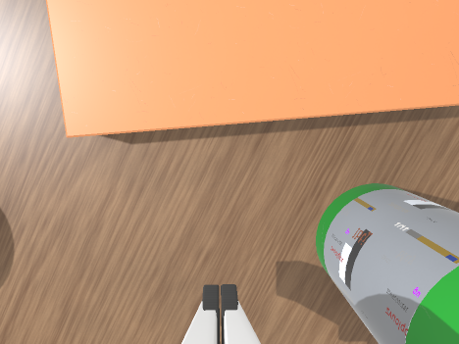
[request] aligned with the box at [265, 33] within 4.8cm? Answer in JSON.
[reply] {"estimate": false}
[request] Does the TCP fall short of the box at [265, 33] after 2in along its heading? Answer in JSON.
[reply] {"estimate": false}
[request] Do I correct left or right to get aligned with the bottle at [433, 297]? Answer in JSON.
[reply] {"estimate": "right"}
